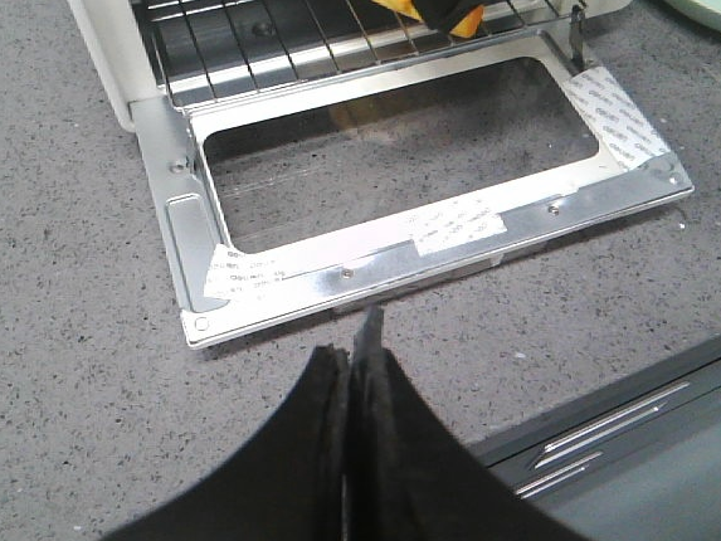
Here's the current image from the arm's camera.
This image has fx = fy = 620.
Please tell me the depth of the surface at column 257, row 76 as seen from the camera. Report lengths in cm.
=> ~37cm
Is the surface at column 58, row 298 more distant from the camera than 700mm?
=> No
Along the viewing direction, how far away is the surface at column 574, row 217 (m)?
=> ~0.33m
